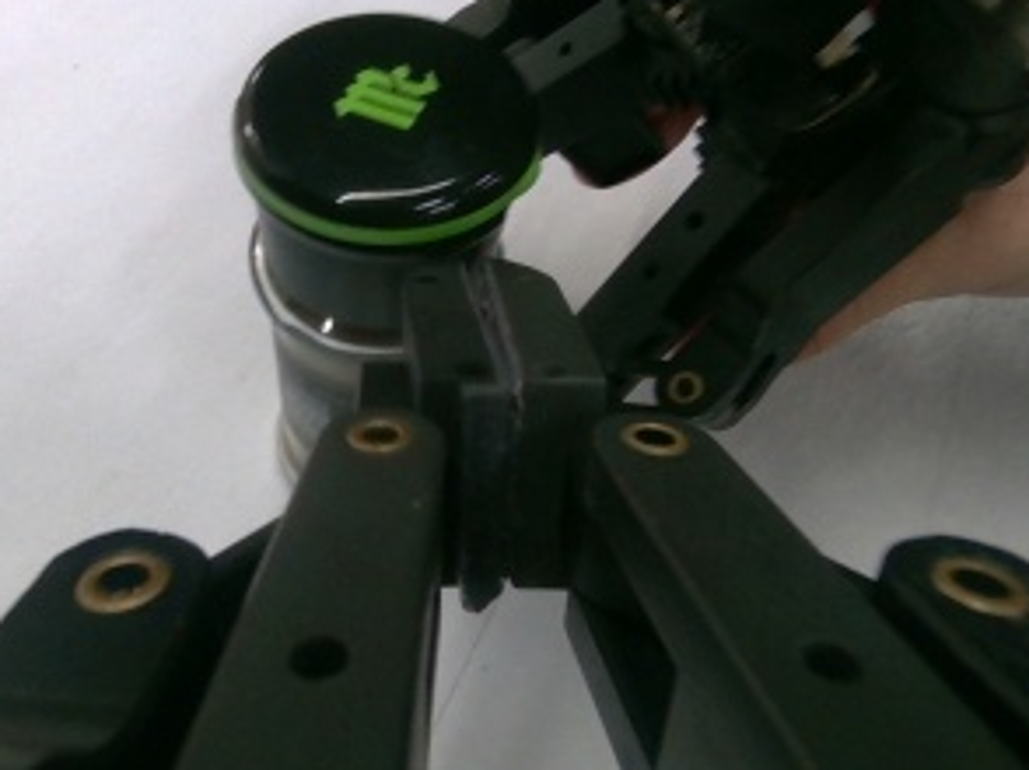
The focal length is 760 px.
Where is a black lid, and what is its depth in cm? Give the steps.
Pixel: (383, 120)
Edge pixels: (236, 129), (533, 129)
Apparent size = 533 - 236 = 297 px
Physical size ≈ 4.0 cm
Distance = focal length * physical size / apparent size = 760 * 4.0 / 297 = 10.2 cm
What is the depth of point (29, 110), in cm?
24.3
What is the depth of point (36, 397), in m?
0.19
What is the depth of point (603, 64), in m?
0.14
